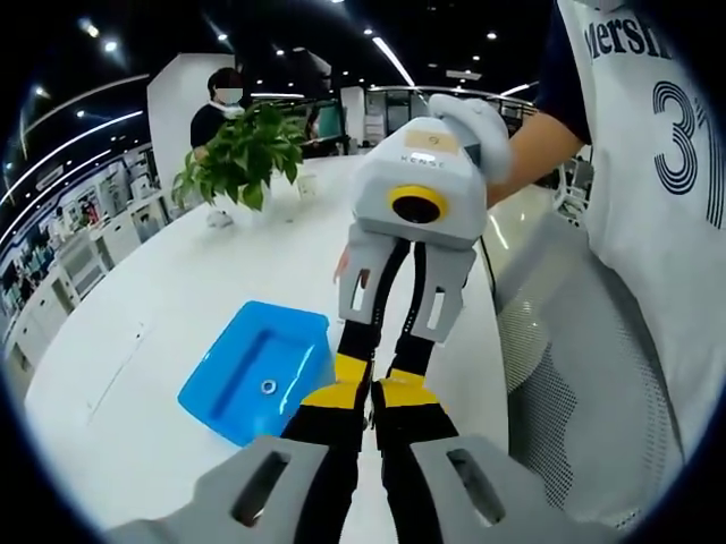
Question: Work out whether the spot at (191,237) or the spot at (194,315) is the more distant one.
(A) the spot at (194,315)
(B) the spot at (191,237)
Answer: B

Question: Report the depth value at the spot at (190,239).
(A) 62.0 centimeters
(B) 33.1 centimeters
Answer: A

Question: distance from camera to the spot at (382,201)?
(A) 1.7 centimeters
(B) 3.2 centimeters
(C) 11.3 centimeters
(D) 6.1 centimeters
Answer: C

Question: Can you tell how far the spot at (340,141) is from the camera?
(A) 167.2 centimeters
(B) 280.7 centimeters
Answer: A

